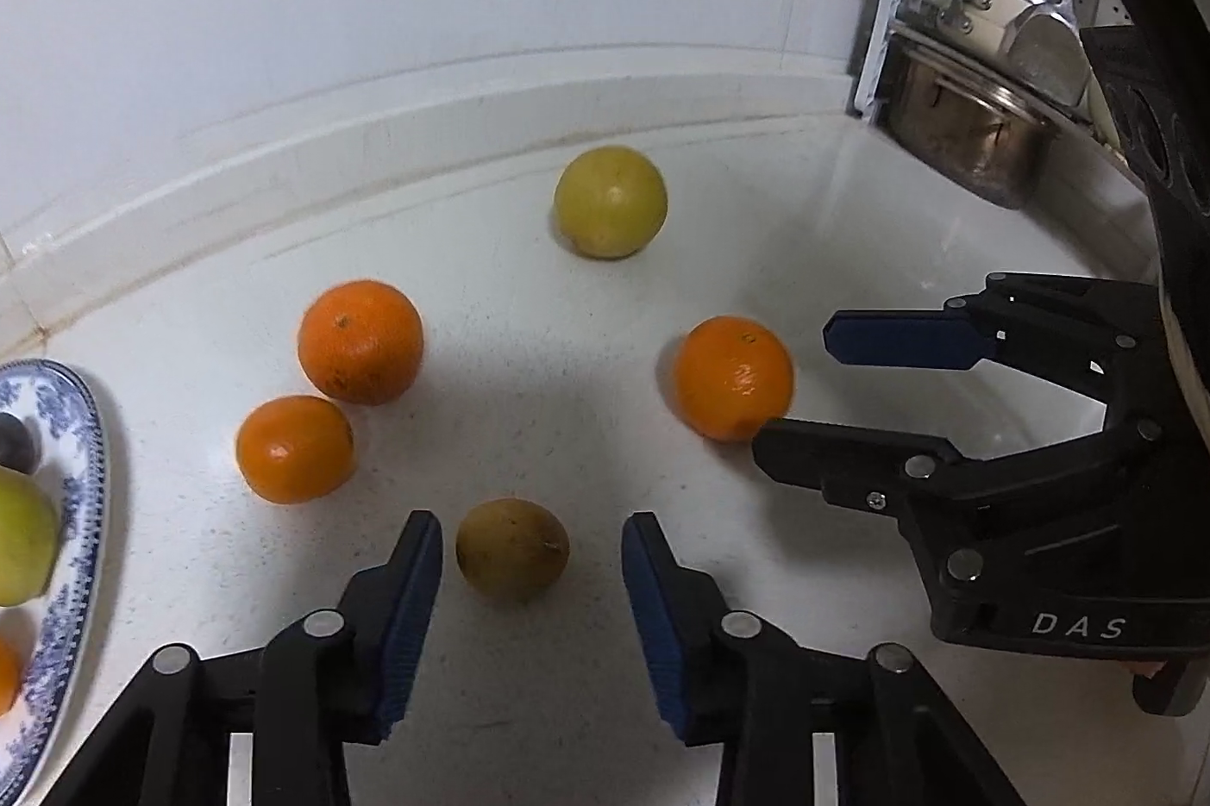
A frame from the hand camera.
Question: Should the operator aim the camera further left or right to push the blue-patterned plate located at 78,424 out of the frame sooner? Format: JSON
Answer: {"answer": "right"}

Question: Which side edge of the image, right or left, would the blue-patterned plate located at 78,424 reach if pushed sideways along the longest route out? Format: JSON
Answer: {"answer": "right"}

